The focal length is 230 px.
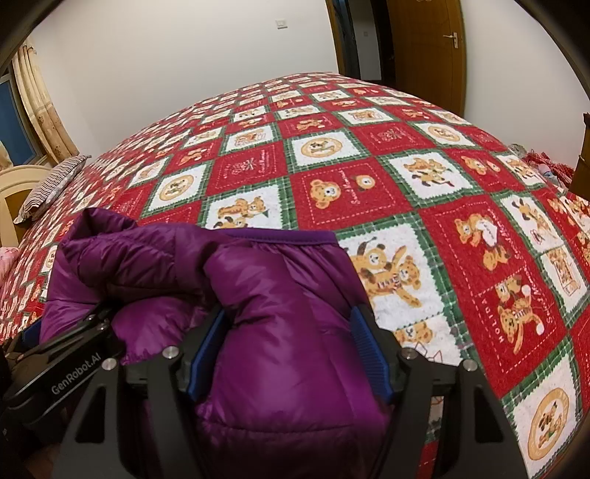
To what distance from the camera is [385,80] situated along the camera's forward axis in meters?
2.79

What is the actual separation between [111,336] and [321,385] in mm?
103

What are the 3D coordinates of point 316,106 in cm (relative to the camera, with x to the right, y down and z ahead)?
(5.8, -29.4, 38.6)

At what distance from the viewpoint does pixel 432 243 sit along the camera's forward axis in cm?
13.7

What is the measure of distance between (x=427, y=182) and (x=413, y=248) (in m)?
0.09

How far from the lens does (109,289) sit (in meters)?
0.10

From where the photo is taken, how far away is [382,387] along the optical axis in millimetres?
62

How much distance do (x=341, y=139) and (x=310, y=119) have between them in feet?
0.35

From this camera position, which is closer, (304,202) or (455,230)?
(455,230)

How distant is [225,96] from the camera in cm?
82.0

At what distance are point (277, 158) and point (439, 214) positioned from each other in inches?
7.51

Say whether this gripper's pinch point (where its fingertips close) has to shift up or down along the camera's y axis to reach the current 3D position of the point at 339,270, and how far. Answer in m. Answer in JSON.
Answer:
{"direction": "up", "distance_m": 0.027}

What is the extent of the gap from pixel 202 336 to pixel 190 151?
0.37 meters

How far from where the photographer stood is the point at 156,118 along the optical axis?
1.49 m

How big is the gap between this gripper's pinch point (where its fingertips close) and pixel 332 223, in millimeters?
79

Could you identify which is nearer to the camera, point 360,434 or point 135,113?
point 360,434

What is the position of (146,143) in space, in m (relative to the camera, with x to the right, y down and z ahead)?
(-0.449, -0.345, 0.558)

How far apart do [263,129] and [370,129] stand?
17.4 centimetres

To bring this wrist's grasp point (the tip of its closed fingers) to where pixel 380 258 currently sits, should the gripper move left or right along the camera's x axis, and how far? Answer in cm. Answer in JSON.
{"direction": "right", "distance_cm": 6.0}

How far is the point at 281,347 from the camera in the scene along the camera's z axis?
0.246 feet

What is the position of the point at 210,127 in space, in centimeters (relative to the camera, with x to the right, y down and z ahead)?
(-17.8, -28.6, 44.1)

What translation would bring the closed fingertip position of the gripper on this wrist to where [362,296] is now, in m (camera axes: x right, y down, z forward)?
(0.036, -0.014, -0.021)

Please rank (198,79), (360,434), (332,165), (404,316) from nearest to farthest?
(360,434) < (404,316) < (332,165) < (198,79)

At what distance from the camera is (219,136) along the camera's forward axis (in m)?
0.37

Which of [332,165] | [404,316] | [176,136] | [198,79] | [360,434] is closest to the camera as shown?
[360,434]

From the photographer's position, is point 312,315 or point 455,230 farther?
point 455,230

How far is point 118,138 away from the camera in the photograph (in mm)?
1462
